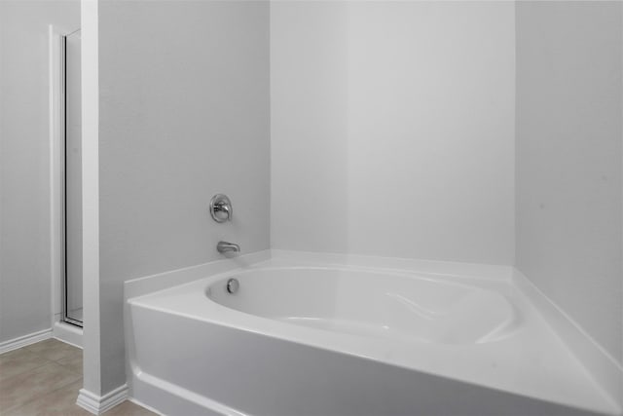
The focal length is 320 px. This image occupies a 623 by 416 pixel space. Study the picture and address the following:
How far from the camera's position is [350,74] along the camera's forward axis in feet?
6.51

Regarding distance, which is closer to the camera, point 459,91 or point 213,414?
point 213,414

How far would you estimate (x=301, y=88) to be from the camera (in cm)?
215

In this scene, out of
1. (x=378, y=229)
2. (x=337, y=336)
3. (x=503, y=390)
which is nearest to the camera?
(x=503, y=390)

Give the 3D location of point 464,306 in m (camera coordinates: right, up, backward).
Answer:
(0.71, -0.46, -1.47)

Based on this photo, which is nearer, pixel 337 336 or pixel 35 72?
pixel 337 336

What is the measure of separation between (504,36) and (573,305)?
138cm

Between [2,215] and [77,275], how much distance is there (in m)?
0.52

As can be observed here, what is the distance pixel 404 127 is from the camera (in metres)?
1.83

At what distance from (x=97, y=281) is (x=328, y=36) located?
1870 millimetres

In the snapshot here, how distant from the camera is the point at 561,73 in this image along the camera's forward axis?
1.02m

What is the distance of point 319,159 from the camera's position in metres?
2.09

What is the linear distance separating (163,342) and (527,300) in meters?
1.46

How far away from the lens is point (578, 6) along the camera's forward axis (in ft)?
2.93

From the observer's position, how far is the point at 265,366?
3.22ft

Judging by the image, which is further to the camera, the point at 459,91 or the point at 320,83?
the point at 320,83

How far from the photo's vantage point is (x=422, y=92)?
1786 mm

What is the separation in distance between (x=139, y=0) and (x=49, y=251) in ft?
5.28

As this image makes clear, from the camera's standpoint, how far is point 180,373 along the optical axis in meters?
1.20

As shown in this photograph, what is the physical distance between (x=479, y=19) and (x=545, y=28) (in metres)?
0.58

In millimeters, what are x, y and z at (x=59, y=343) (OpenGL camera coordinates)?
(-1517, -816, -1910)

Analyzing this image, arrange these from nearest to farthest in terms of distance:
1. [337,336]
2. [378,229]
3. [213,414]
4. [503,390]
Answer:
[503,390] < [337,336] < [213,414] < [378,229]

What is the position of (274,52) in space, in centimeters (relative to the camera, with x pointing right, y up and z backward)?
(-27, 110, -224)
